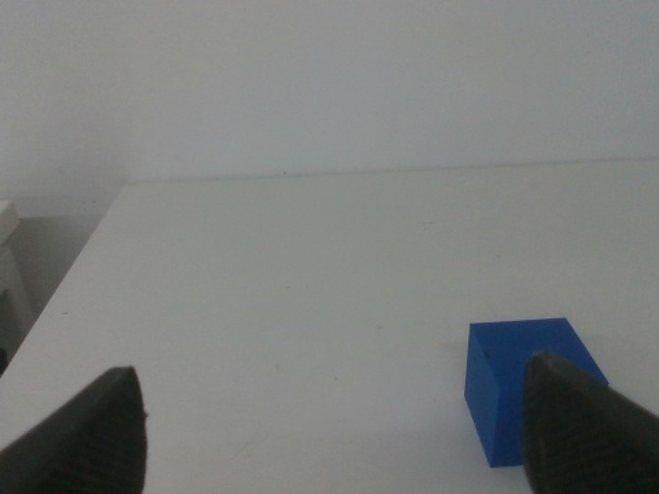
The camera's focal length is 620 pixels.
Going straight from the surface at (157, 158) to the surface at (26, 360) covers 28.7 centimetres.
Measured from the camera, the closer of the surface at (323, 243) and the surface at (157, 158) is the surface at (323, 243).
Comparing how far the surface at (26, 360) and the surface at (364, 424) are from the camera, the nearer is the surface at (364, 424).
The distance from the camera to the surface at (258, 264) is 49.5 centimetres.
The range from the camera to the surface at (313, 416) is 34.5 centimetres.
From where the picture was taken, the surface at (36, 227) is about 67.8 centimetres away.
